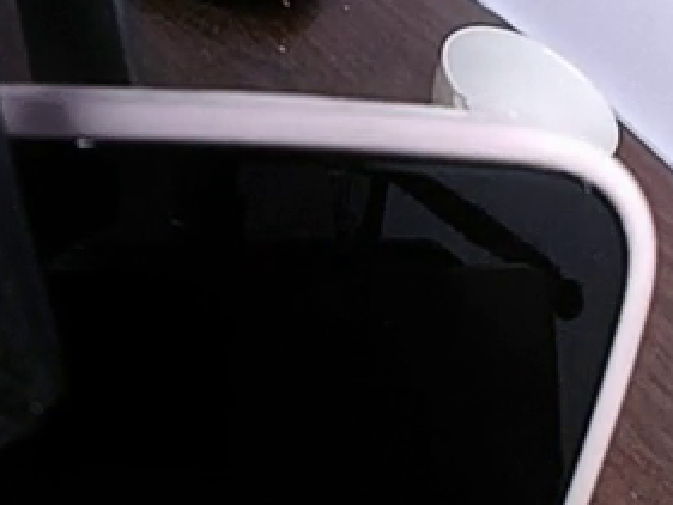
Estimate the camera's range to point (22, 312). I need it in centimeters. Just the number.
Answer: 4.6
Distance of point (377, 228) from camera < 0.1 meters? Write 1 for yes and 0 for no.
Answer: 1
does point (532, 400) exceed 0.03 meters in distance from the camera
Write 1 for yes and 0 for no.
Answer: 1
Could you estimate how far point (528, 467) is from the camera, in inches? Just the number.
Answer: 3.0
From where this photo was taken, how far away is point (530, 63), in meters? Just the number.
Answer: 0.500
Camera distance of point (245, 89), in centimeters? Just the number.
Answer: 47.8
